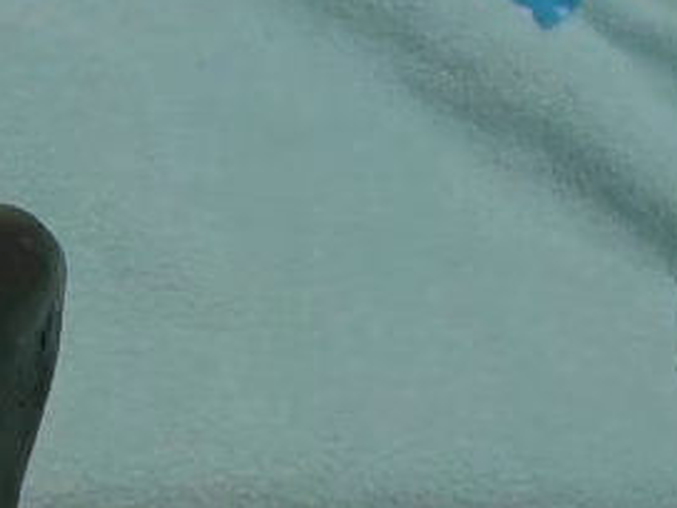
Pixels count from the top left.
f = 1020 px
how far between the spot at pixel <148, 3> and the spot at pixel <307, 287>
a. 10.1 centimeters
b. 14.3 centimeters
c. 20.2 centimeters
a. 10.1 centimeters
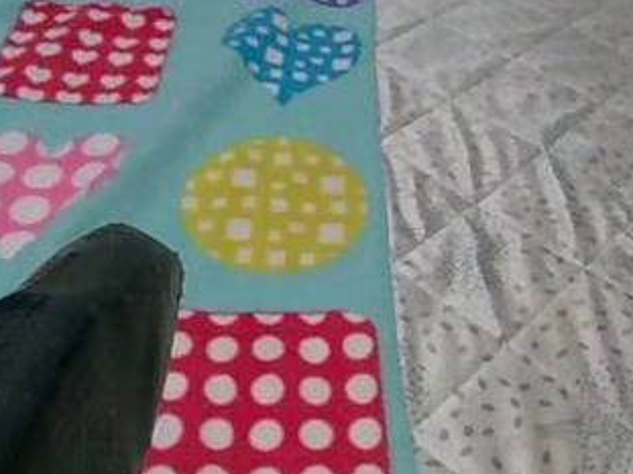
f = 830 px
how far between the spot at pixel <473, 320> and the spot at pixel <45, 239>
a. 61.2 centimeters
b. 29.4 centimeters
b. 29.4 centimeters
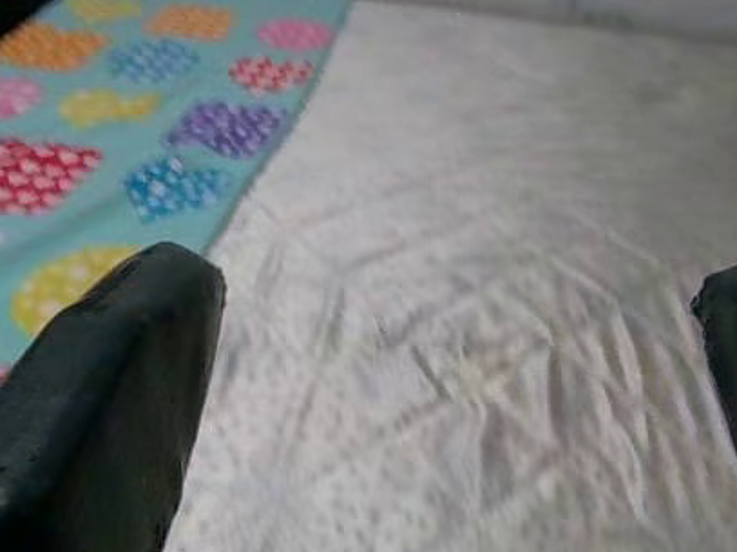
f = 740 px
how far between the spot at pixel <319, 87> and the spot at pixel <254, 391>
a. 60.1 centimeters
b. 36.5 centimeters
a. 60.1 centimeters
